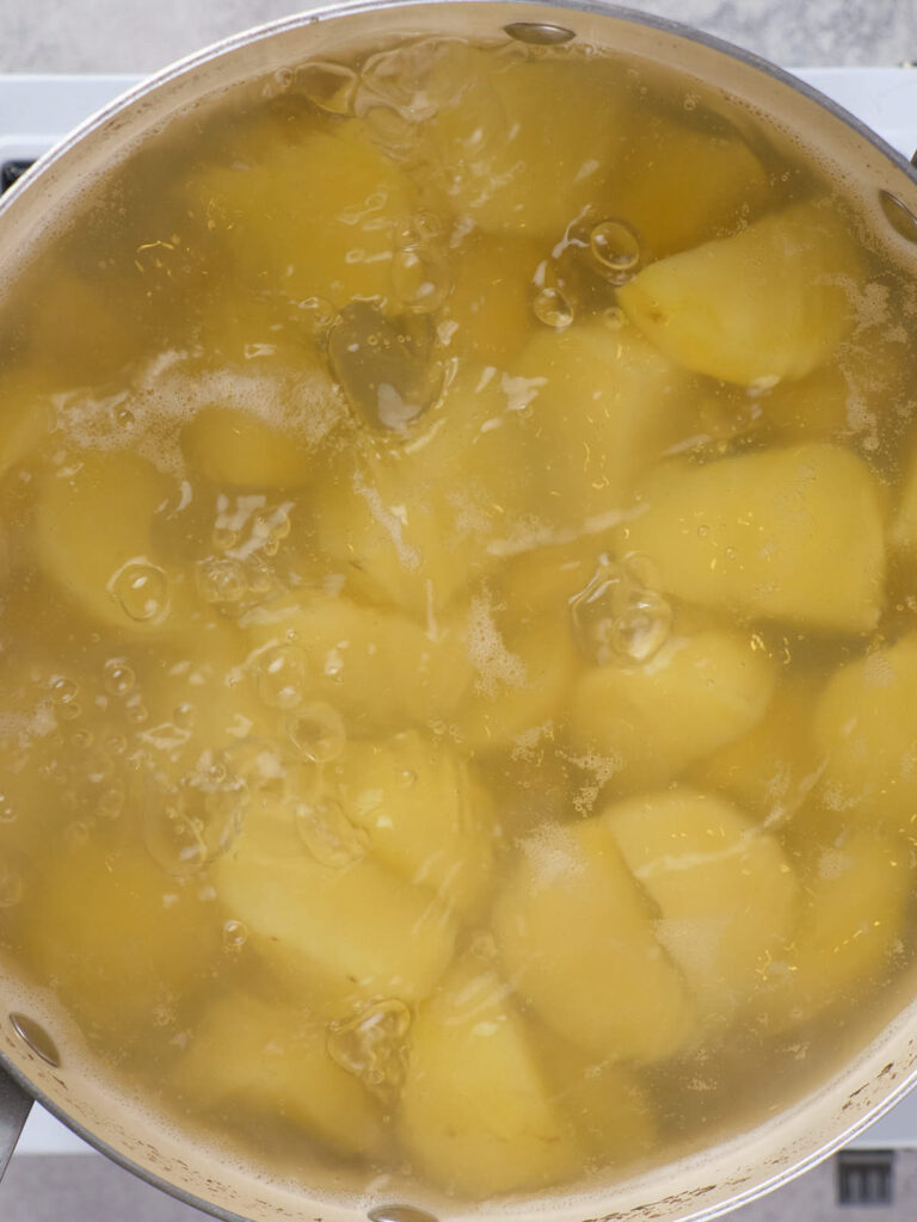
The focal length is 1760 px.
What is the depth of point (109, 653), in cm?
41.6
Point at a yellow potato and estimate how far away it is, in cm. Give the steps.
Position in the image: (768, 536)
Edge pixels: (633, 516), (882, 553)
Size in pixels = √((882 − 633)² + (553 − 516)²) = 252 px
True size ≈ 6.0 cm
Depth = focal length × true size ÷ size in pixels = 1760 × 6.0 ÷ 252 = 41.9 cm
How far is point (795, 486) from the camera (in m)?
0.419
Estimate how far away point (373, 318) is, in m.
0.409
